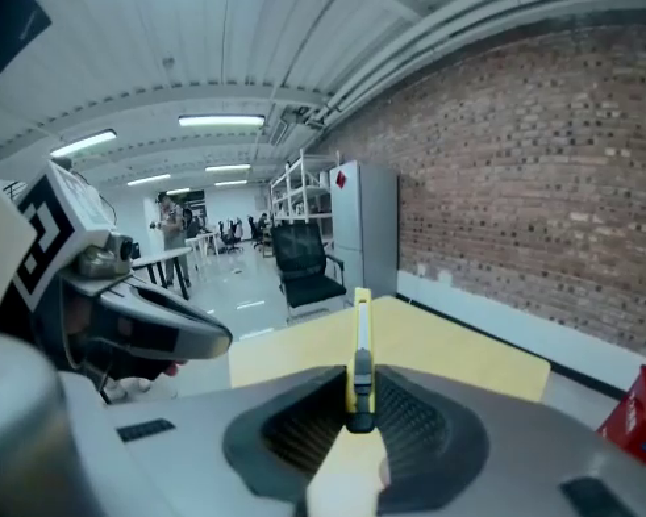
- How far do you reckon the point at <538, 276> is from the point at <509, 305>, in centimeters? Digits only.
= 31.8
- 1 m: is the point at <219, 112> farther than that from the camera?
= Yep
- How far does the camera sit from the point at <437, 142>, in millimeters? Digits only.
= 1394
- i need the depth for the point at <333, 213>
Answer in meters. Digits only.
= 2.084
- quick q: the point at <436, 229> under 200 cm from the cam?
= Yep
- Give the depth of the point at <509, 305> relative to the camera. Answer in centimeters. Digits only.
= 103.4
